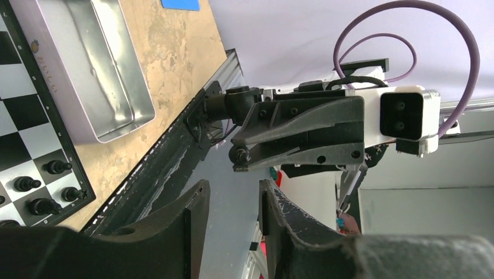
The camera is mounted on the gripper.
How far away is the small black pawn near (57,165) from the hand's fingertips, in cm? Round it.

about 24 centimeters

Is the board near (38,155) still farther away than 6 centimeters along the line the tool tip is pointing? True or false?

true

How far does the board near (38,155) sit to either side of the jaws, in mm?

left 220 millimeters

